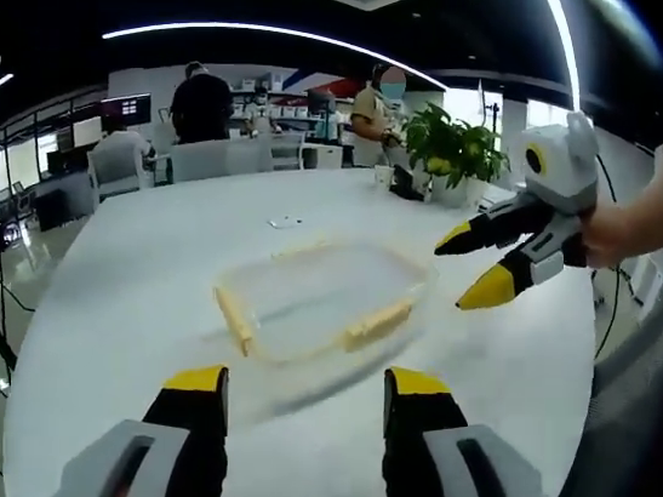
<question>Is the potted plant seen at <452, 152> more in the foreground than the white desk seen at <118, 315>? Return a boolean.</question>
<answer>False</answer>
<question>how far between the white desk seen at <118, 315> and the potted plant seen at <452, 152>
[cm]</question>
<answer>87.9 cm or so.</answer>
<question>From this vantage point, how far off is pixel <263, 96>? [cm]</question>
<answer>424.0 cm or so.</answer>
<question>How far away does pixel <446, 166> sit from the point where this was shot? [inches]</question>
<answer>That's 27.2 in.</answer>
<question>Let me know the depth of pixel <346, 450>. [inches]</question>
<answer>Roughly 5.5 in.</answer>
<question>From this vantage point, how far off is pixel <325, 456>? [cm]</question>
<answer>Somewhere near 13.5 cm.</answer>
